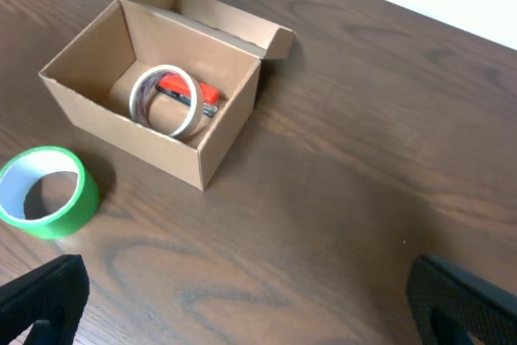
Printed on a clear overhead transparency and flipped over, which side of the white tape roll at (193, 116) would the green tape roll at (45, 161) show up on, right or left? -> right
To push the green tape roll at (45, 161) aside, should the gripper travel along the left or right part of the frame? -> left
